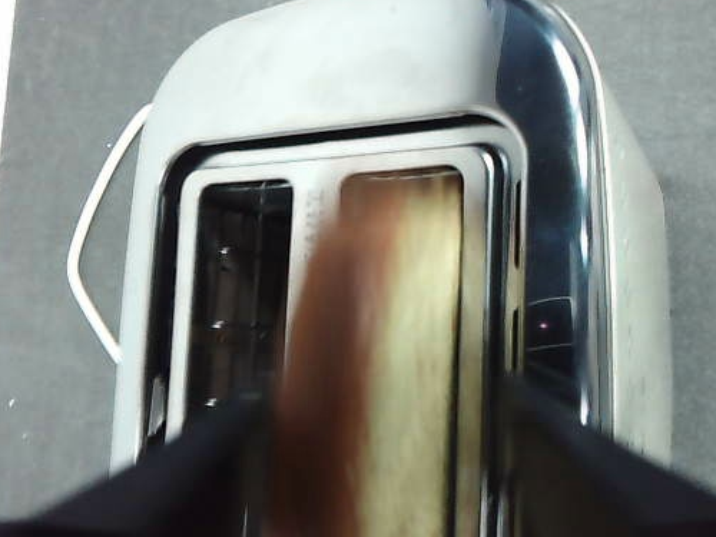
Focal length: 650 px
- So how far away from us is the slice located at <377, 393> in this picture?
- Roughly 0.139 m
- Estimate how far from the lens the spot at pixel <516, 259> is.
- Roughly 0.151 m
- Is the spot at pixel <514, 504> less than 0.07 m out from the lens? Reply YES or NO.
- NO
- Give me the range from the camera to the spot at pixel <380, 291>.
- Roughly 0.143 m
- Looking at this photo, is the spot at pixel <390, 79> farther from the camera than the spot at pixel <105, 110>? Reply YES or NO.
- NO
- Can you tell how far the spot at pixel <235, 509> is from the camera?
- Roughly 0.111 m
